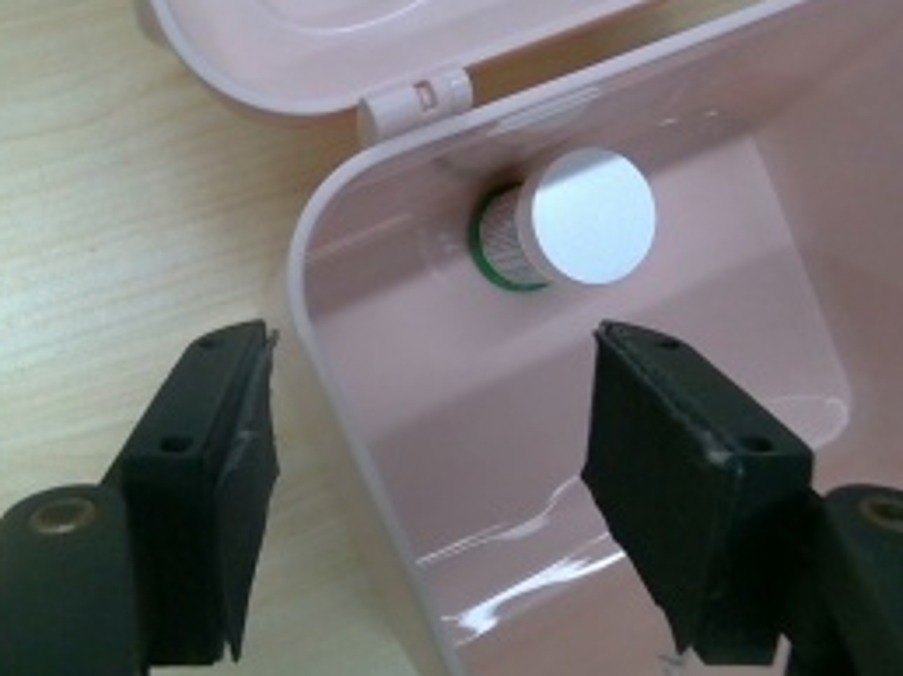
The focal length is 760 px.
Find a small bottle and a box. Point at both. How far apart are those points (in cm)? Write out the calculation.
Small bottle: at (565, 229), depth ≈ 21.9 cm
Box: at (859, 131), depth ≈ 25.8 cm
Offset in the image plane ≈ 11.8 cm
Depth offset = 25.8 - 21.9 = 3.9 cm
Total distance = √(offset in the image plane² + depth offset²) = √(11.8² + 3.9²) = 12.4 cm
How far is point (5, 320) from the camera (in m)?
0.240
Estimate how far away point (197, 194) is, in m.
0.254
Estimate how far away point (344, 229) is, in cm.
26.0
